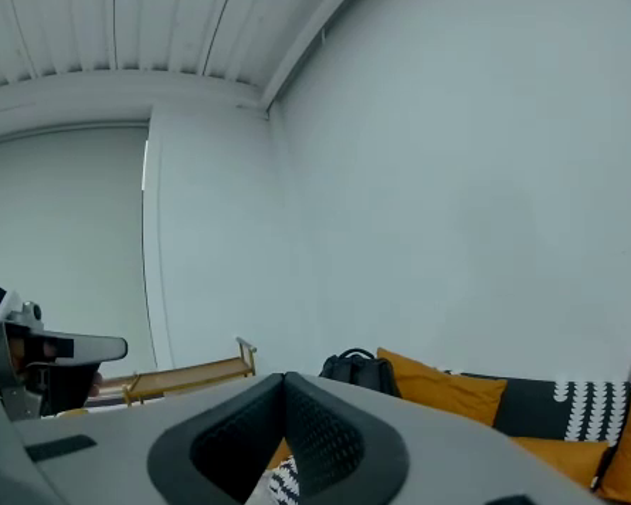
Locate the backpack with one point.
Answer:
[358, 370]

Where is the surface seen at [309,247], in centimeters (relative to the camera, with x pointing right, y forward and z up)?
(-3.5, 138.2, 3.3)

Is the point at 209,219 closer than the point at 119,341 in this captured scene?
No

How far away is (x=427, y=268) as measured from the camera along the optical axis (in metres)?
0.805

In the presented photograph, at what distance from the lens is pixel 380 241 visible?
984 mm

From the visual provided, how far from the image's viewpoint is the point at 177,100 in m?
1.219

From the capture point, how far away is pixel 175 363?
3.120 ft

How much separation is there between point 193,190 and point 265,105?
3.170 feet

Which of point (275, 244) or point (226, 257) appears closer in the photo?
point (226, 257)

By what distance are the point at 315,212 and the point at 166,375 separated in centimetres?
125.7

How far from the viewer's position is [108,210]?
0.991 m

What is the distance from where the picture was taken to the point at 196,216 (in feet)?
3.902

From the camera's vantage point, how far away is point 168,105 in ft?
3.849

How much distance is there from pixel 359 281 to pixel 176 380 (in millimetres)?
1041

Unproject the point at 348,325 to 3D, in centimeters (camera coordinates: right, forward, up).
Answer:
(18.6, 114.5, -40.1)

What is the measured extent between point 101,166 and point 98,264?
26.59 inches

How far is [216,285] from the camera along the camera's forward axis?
118.4 cm
